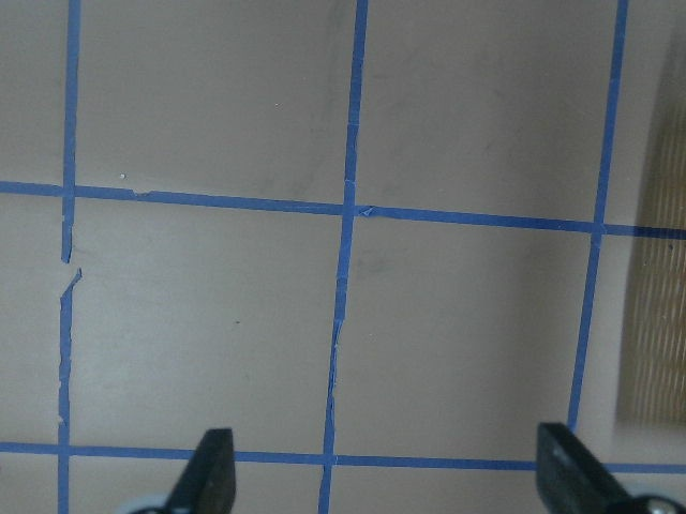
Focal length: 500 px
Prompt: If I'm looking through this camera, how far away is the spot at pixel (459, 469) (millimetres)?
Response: About 485 millimetres

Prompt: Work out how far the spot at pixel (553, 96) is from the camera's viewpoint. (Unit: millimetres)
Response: About 451 millimetres

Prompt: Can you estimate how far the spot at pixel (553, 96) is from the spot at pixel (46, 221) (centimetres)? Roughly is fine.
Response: About 46 centimetres

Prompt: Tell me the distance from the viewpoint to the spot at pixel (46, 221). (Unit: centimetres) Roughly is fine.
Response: About 43 centimetres

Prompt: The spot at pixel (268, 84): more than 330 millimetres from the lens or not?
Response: Yes

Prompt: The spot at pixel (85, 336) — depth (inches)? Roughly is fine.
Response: About 18 inches

